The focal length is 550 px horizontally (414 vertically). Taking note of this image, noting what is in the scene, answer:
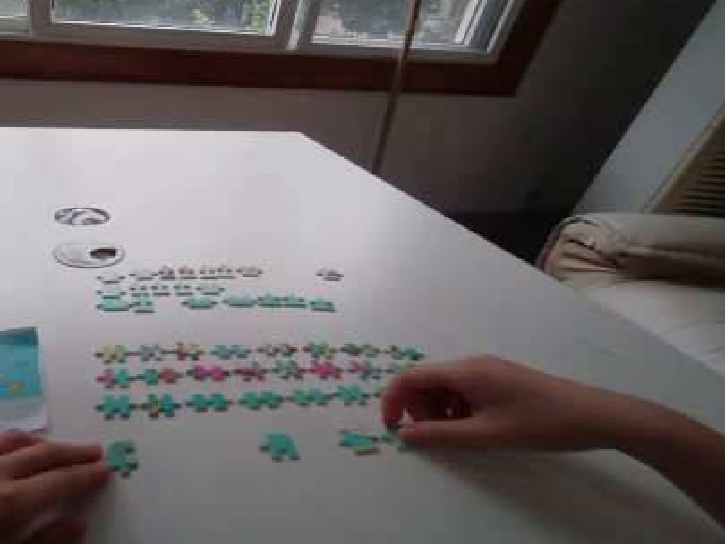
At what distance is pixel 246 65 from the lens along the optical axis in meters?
1.483

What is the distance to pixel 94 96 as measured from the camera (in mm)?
1395

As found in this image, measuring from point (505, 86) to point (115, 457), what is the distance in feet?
7.162

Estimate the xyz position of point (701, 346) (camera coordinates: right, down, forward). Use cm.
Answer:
(60.7, 18.1, 136.9)

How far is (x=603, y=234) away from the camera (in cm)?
161.6

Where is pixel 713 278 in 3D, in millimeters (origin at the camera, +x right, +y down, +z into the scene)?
(735, 8, 1587)

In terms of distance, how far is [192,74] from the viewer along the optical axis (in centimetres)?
146.2

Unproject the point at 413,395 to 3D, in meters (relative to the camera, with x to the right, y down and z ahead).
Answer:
(0.025, 0.098, 0.373)

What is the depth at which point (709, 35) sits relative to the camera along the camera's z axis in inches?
71.18

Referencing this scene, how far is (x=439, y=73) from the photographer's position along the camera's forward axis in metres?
1.937

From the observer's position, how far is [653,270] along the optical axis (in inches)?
63.06

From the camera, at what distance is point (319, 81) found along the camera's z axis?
166.2 centimetres

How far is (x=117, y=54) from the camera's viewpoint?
1279mm

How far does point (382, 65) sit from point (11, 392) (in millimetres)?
1716
